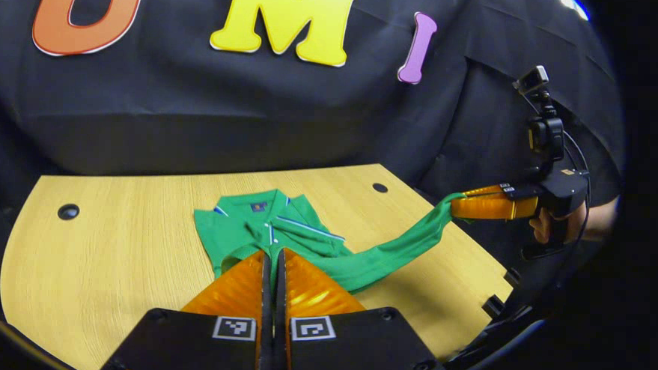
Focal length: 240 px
From this vantage point, how far off is the surface at column 81, row 157? -> 12.5 inches.
Tell me how far into the scene the surface at column 375, row 222 sits, measured from the camera. -> 21.9 inches.
How far off is the surface at column 188, row 2 from whoever took this picture? -> 10.6 inches.
Is it the surface at column 318, row 85 or the surface at column 189, row 195 that's farther from the camera? -> The surface at column 318, row 85.
hey which is further back, the surface at column 102, row 136 or the surface at column 427, row 72 -> The surface at column 427, row 72.
